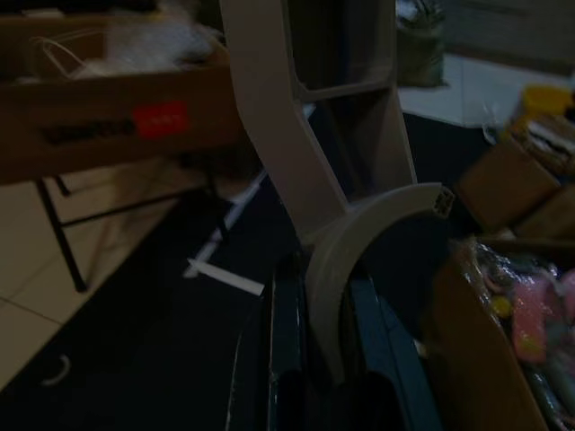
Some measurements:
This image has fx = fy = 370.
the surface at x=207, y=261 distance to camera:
1023 millimetres
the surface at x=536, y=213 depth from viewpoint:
954 millimetres
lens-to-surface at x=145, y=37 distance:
732 millimetres
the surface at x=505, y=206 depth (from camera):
1024 millimetres
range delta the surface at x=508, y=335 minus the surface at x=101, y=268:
-416 millimetres
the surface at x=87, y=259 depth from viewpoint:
1006 millimetres
